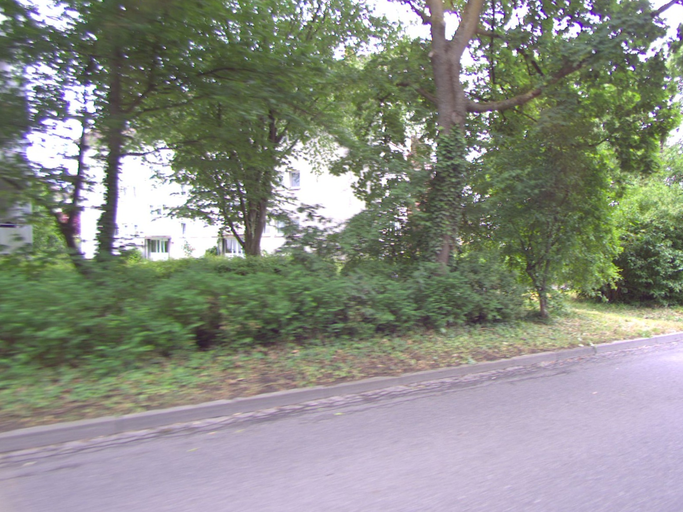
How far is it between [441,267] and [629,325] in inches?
177

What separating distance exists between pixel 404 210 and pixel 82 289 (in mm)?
4924

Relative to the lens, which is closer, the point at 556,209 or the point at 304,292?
the point at 304,292

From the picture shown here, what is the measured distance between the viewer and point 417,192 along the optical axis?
7.41m

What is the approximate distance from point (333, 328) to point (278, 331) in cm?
77

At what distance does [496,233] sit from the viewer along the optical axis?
332 inches

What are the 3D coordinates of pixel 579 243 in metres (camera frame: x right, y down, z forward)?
(5.21, -0.27, 9.09)

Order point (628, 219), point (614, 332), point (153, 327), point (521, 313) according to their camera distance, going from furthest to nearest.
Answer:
point (628, 219), point (521, 313), point (614, 332), point (153, 327)

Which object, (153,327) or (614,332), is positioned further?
(614,332)

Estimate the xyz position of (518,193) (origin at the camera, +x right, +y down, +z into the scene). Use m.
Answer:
(3.29, -1.11, 7.79)

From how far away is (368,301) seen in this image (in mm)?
6449

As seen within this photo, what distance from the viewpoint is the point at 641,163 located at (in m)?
8.53

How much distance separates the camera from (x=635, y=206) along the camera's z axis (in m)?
12.9

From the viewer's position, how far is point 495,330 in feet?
24.0

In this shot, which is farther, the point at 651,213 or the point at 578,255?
the point at 651,213

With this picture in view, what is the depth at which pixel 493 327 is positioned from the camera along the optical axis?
742 cm

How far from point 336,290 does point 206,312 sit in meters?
1.80

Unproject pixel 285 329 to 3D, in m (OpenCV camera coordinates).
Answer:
(-0.72, 0.93, 5.66)

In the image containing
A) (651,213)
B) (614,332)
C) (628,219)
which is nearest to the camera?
(614,332)

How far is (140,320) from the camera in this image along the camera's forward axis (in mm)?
4897

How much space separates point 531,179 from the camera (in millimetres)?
9262

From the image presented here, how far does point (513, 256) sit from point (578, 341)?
3.69 meters

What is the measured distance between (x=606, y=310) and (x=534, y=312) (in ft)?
9.44
